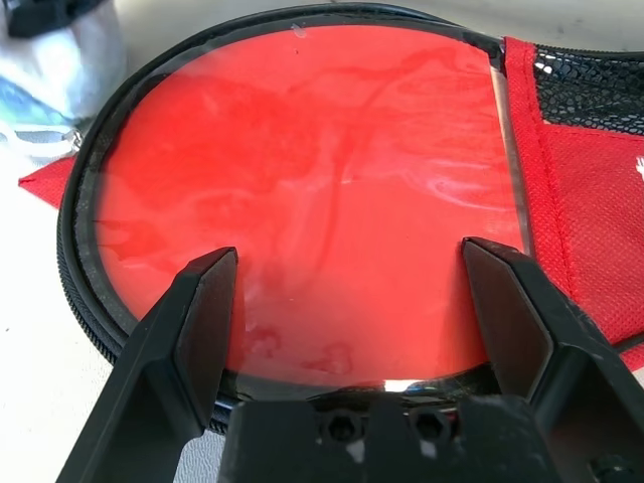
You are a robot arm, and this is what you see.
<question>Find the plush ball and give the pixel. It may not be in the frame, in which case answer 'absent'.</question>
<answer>absent</answer>
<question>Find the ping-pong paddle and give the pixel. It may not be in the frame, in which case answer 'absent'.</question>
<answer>(x=312, y=190)</answer>
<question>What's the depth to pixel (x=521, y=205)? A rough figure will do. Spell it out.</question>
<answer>five inches</answer>
